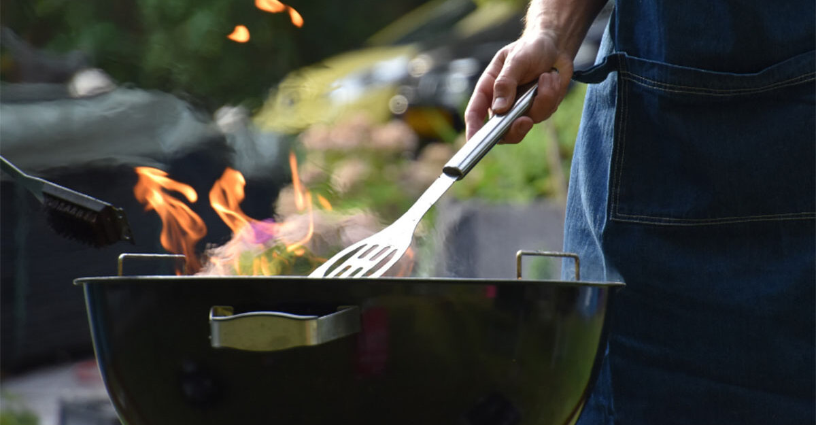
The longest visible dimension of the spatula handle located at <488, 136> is 14 centimetres.
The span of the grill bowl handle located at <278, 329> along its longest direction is 14 centimetres.
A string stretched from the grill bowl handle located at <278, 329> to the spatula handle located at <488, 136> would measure 39 centimetres.
